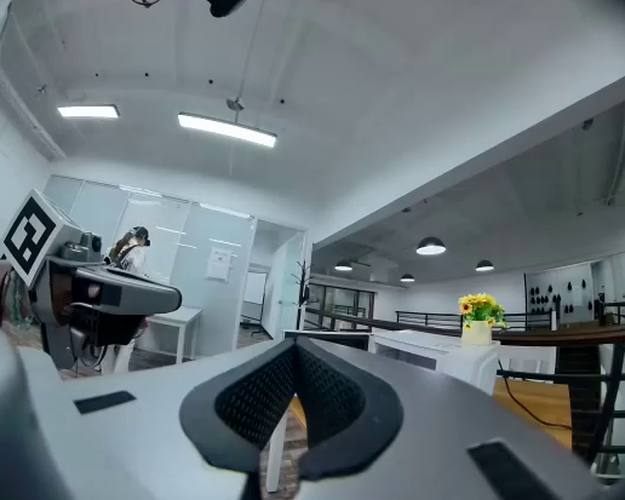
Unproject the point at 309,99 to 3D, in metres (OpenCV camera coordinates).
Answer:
(-0.010, -2.089, 2.136)

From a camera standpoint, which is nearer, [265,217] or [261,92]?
[261,92]

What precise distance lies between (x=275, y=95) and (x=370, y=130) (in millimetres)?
1411

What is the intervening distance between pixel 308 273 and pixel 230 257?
4.261 ft

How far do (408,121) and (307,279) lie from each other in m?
2.581

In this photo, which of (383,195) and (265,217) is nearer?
(383,195)

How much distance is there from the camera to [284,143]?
2853 millimetres

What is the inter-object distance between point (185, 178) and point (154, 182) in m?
0.559

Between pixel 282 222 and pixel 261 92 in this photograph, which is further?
pixel 282 222

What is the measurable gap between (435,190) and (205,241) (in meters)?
2.994

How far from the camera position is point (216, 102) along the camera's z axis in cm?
194.4

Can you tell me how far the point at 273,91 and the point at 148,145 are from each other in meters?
2.498

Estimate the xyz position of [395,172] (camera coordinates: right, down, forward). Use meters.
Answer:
(0.878, -0.812, 1.773)

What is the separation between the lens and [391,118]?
1906 millimetres

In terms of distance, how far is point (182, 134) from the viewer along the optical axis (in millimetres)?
2397

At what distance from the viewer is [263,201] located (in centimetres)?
309.3

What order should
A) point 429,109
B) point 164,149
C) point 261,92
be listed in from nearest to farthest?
point 429,109, point 261,92, point 164,149

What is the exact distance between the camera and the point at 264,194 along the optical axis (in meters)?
3.127

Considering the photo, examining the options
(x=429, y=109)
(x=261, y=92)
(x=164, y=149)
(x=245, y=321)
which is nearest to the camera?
(x=429, y=109)

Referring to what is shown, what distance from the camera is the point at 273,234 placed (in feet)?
11.403

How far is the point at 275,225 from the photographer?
3.156 meters

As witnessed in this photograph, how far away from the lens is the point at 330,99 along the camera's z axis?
2127 mm

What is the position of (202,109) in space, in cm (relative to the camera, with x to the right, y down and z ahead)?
(-156.7, -208.2, 202.4)
